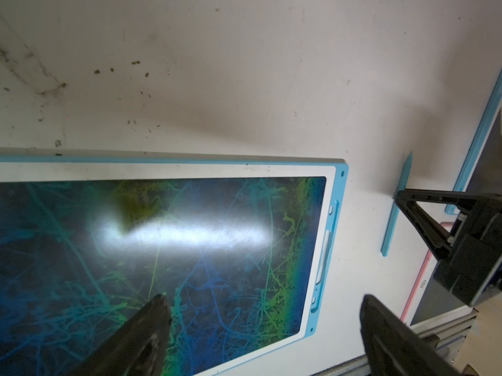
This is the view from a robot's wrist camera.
the blue-framed writing tablet seen at (192, 228) lateral offset from the gripper axis: Left by 5cm.
forward gap from the gripper tips along the tool axis to the stylus seen at (396, 208): 14cm.
camera-to-blue-framed writing tablet seen at (192, 228) distance: 15cm.
the stylus seen at (396, 208) left/right from fingers: Right by 15cm.
